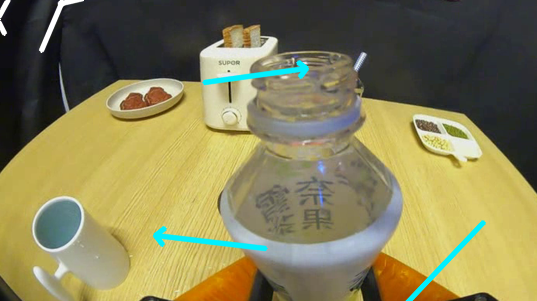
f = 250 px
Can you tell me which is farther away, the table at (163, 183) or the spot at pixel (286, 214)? Between the table at (163, 183) and the spot at pixel (286, 214), the more distant from the lens is the table at (163, 183).
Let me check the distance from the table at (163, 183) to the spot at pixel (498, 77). The segment joining the table at (163, 183) and the spot at pixel (498, 77) has a length of 32.5 inches.
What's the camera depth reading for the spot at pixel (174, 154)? The spot at pixel (174, 154) sits 14.9 inches from the camera.
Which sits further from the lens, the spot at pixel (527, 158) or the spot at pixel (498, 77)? Of the spot at pixel (498, 77) and the spot at pixel (527, 158), the camera is farther from the spot at pixel (527, 158).
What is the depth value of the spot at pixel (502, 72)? In camera coordinates, the spot at pixel (502, 72) has a depth of 17.4 inches.
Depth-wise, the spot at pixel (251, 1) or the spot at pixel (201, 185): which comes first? From the camera's viewpoint, the closer of the spot at pixel (251, 1) and the spot at pixel (201, 185) is the spot at pixel (201, 185).
